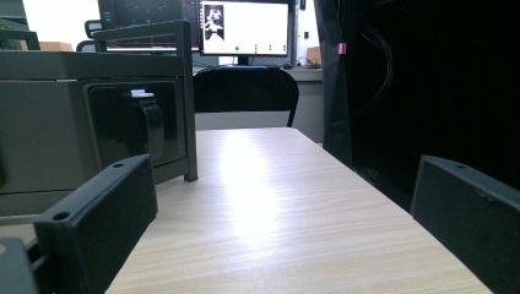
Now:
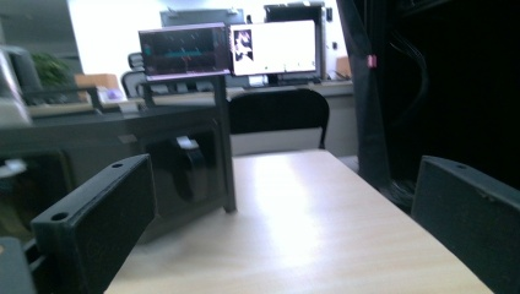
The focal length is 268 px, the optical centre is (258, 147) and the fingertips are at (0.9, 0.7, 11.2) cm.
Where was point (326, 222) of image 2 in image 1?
[292, 192]
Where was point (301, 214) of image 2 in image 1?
[266, 184]
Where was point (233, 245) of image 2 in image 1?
[190, 212]
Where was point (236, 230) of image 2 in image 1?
[195, 198]
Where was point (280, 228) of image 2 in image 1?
[244, 196]
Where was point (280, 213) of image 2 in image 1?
[244, 183]
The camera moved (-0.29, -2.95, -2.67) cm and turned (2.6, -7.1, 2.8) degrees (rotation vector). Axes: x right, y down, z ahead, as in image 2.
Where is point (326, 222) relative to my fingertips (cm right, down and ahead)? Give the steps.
Match in image 1: (292, 192)
Lens distortion: small
With the camera's turn undone = (292, 192) rotated by (-2.6, 7.1, -2.8) degrees = (329, 203)
Shift in y = 203 − 222 = -19 px
Pixels from centre = 203 − 147 = 56 px
Depth = (focal length × move down − pixels from centre × move ahead) / shift = (268 × (-2.95) − 56 × (-2.67)) / (-19) = (-790.6 − (-149.52)) / (-19) = -641.08 / (-19) = 33.7 cm
Right of the camera = (x − centre x) × depth / focal length = (326 − 258) × 33.7 / 268 = 8.6 cm
Down from the camera = (y − centre y) × depth / focal length = (222 − 147) × 33.7 / 268 = 9.4 cm
From the fingertips = (right, down, depth) − fingertips = (8.6, 9.4, 33.7) − (0.9, 0.7, 11.2) = (7.7, 8.7, 22.5) cm
Between the fingers? no
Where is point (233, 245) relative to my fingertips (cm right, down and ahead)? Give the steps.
Match in image 1: (190, 212)
Lens distortion: small
With the camera's turn undone = (190, 212) rotated by (-2.6, 7.1, -2.8) degrees = (227, 226)
Shift in y = 226 − 245 = -19 px
Pixels from centre = 226 − 147 = 79 px
Depth = (focal length × move down − pixels from centre × move ahead) / shift = (268 × (-2.95) − 79 × (-2.67)) / (-19) = (-790.6 − (-210.93)) / (-19) = -579.67 / (-19) = 30.5 cm
Right of the camera ≈ -2.8 cm
Down from the camera ≈ 11.3 cm
From the fingertips = (right, down, depth) − fingertips = (-2.8, 11.3, 30.5) − (0.9, 0.7, 11.2) = (-3.7, 10.6, 19.3) cm
Between the fingers? no
